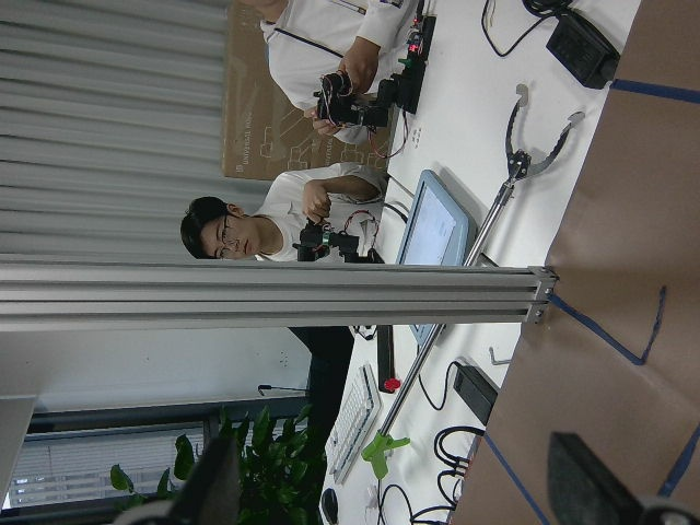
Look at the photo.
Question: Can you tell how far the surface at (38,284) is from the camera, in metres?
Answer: 0.417 metres

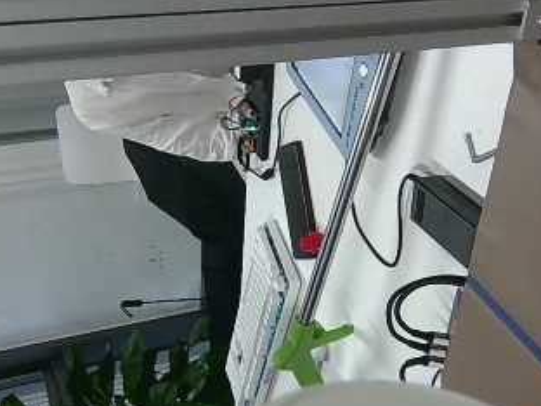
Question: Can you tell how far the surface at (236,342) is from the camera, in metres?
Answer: 1.469 metres

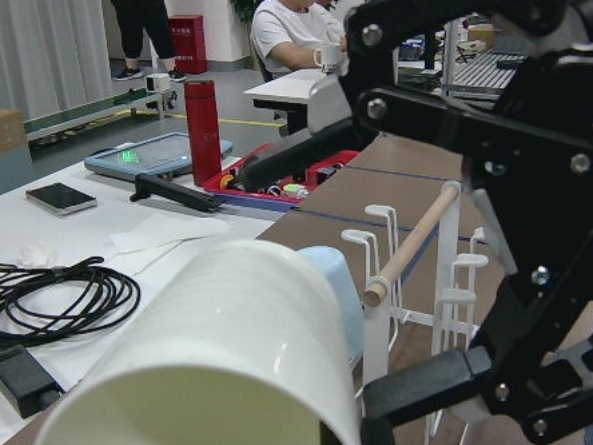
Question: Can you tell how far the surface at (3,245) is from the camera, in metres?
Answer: 1.112 metres

